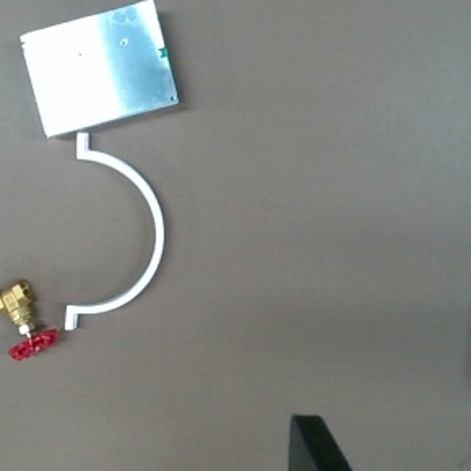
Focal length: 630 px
Is the silver plate at (99, 67) narrow enough for the fingers, given they open to 5.4 centimetres? Write 1 for yes and 0 for no.
0

camera frame: the location of the white curved strip at (85, 155) relative to the silver plate at (99, 67), as left/right, up/down, forward/back distances? Give it in cm.
1.6 centimetres to the left, 8.0 centimetres down, 2.7 centimetres forward

